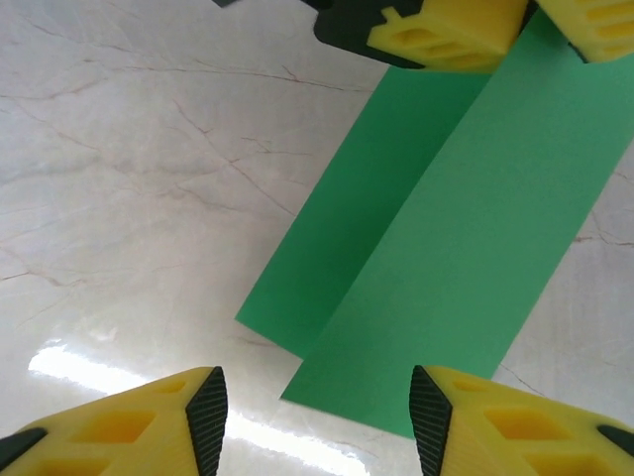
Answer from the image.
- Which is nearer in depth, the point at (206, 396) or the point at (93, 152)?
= point at (206, 396)
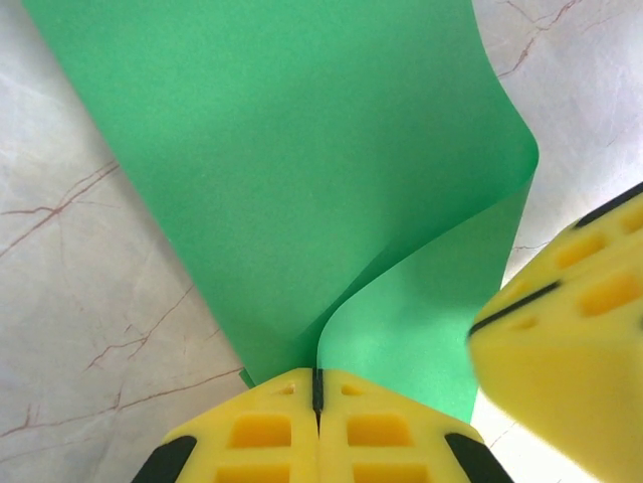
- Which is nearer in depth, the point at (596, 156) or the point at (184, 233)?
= point at (184, 233)
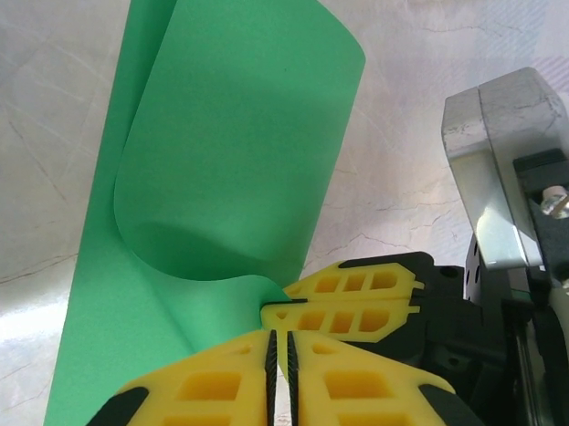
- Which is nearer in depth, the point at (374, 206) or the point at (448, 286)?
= point at (448, 286)
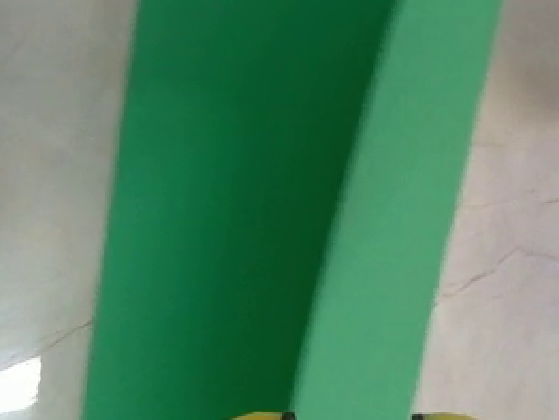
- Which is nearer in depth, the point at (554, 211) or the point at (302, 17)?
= point at (302, 17)
